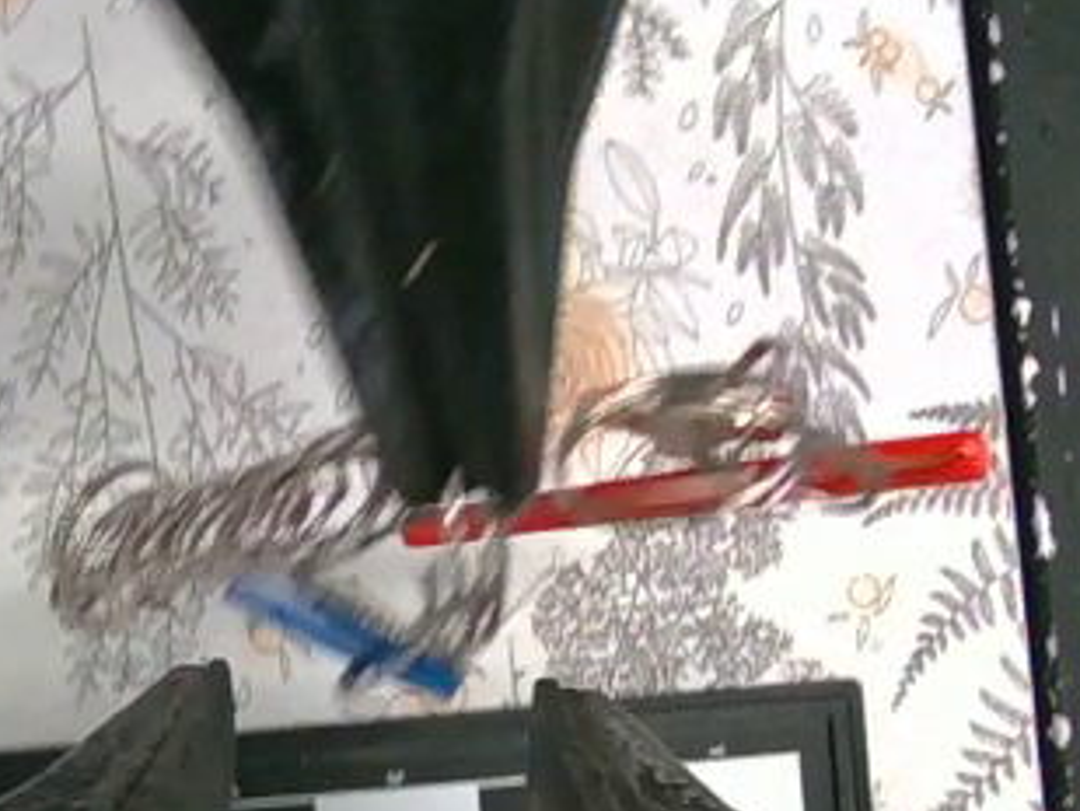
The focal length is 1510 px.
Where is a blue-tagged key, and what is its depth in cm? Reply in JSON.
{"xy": [284, 603], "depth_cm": 34.6}
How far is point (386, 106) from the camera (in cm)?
9.7
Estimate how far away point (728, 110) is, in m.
0.35
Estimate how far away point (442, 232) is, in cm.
10.4
